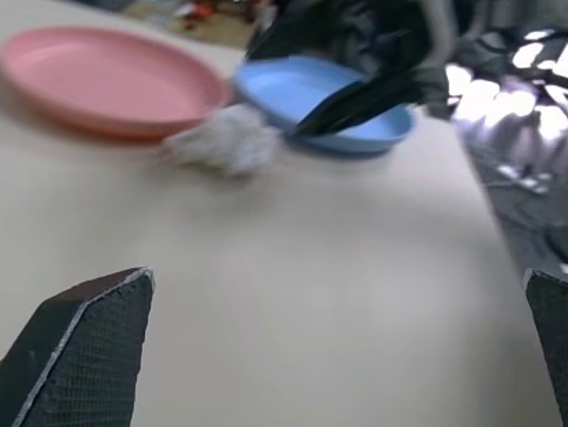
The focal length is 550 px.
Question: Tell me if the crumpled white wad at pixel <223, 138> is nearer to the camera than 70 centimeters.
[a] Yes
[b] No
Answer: [a] Yes

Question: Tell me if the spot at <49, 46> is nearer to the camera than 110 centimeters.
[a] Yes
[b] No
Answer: [a] Yes

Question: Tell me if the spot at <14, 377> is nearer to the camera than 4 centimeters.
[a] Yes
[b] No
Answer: [b] No

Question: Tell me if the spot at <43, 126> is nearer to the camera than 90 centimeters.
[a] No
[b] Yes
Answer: [b] Yes

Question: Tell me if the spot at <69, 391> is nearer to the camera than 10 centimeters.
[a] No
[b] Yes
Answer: [b] Yes

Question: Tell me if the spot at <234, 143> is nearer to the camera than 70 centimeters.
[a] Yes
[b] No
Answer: [a] Yes

